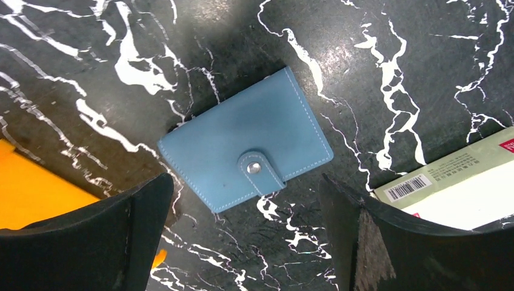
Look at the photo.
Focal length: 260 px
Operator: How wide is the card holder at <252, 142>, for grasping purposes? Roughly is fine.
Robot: approximately 4 in
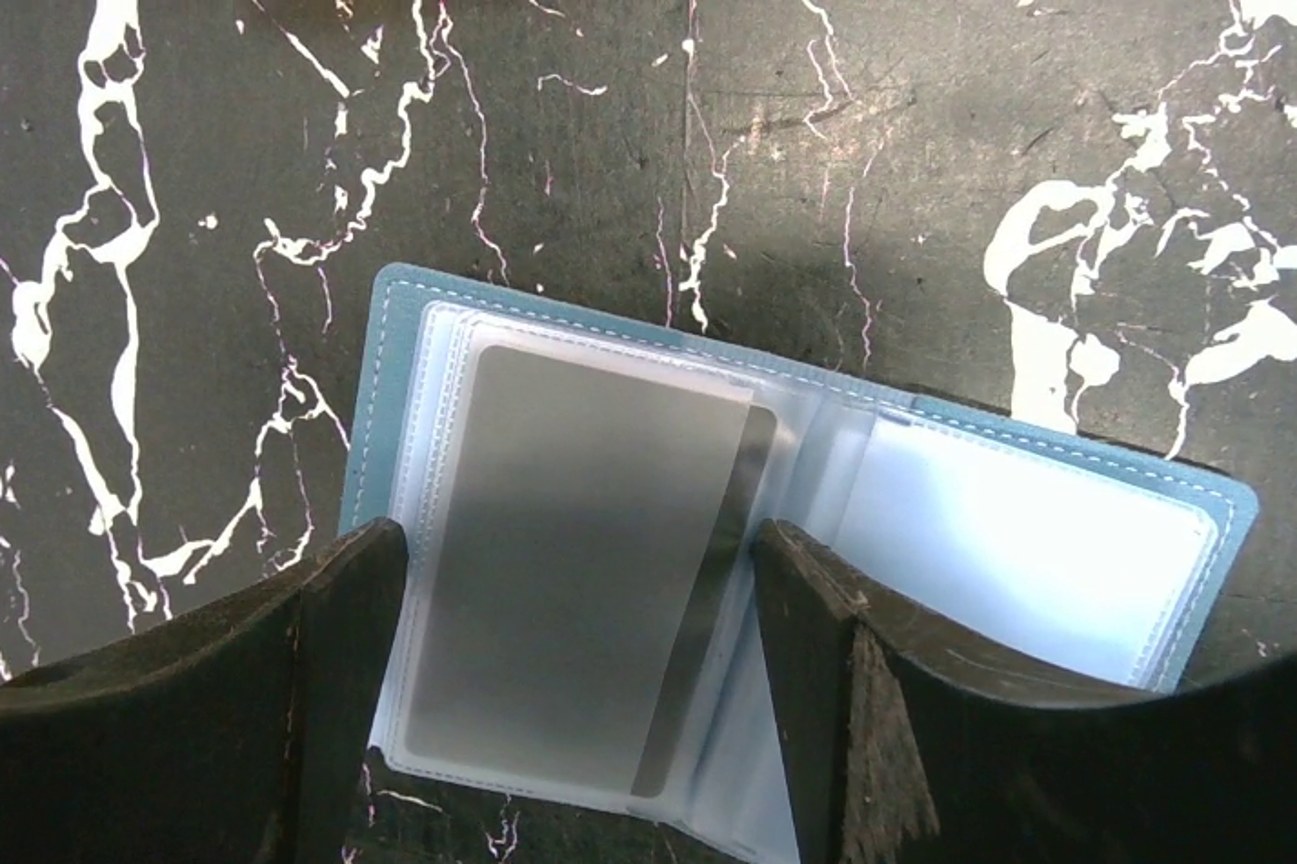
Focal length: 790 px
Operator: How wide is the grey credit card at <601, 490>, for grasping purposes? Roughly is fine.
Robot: approximately 2 in
